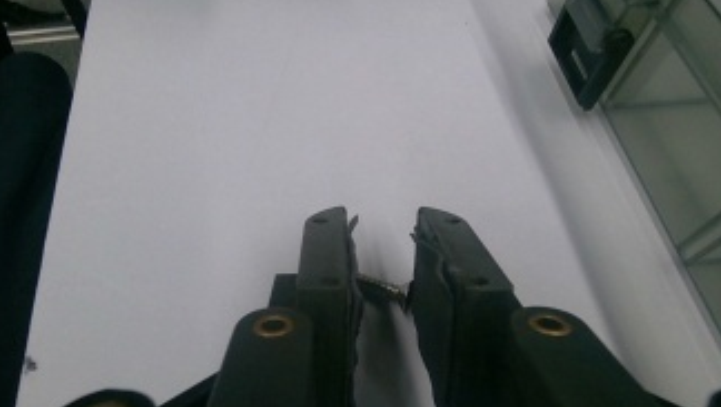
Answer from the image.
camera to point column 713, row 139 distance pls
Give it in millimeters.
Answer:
The depth is 100 millimeters.
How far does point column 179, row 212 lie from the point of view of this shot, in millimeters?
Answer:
Approximately 122 millimeters.
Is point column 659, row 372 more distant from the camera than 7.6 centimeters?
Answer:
Yes.
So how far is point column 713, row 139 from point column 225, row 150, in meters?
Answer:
Around 0.113 meters.
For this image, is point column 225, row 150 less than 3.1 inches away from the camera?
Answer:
No.
